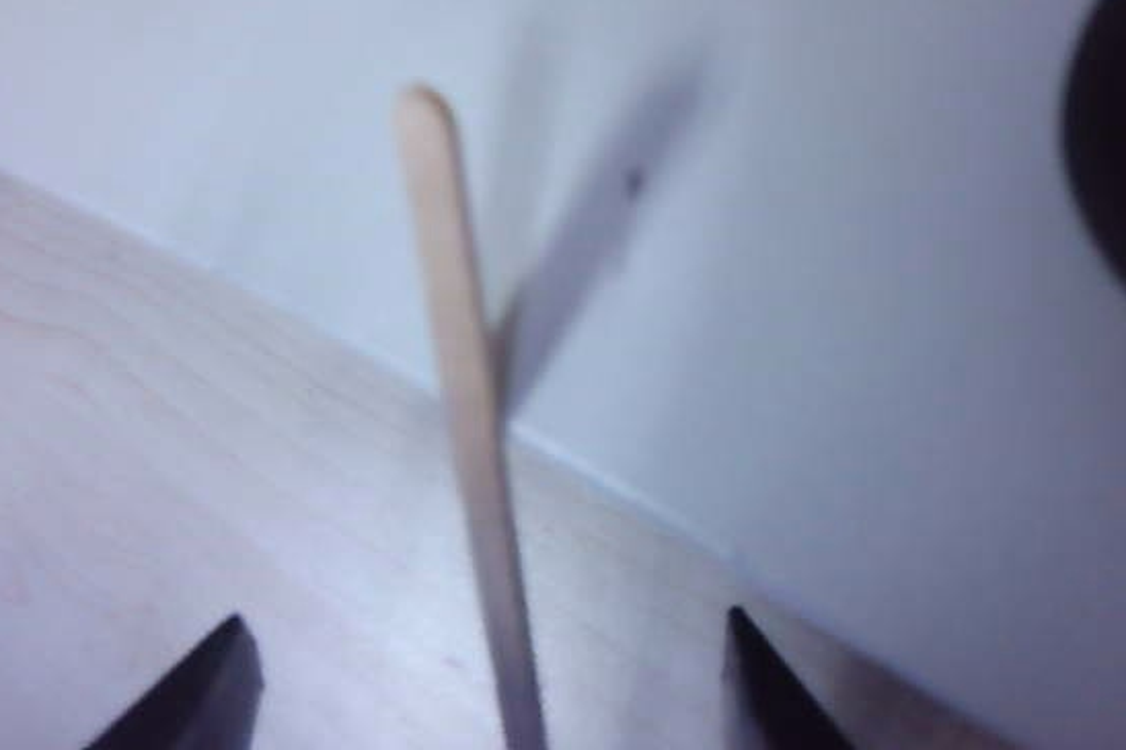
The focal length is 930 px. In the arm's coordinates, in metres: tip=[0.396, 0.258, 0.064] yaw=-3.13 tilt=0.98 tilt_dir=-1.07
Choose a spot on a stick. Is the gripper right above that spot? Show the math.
Stick: pixel (471, 422)
Where the gripper would land: (698, 595)
Offset right in the image ≈ 0.011 m, after correcting for the viewing angle (in raw pixels, the point is left of the landing spot)
Offset up in the image ≈ 0.018 m
Image right, in the arm's axes = (cos(yaw), sin(yaw)) = (cos(-3.13), sin(-3.13)) = (-1.000, -0.012)
Image up, in the arm's axes = (-sin(yaw), cos(yaw)) = (0.012, -1.000)
Move = offset right * image right + offset up * image up = 0.011 * (-1.000, -0.012) + 0.018 * (0.012, -1.000) = (-0.011, -0.018) m
Target = tip + move = (0.396, 0.258) + (-0.011, -0.018) = (0.385, 0.240) m
Distance to move = sqrt((-0.011)^2 + (-0.018)^2) = 0.021 m
Lined up (within 0.02 m)? 0.021 >= 0.02, so no
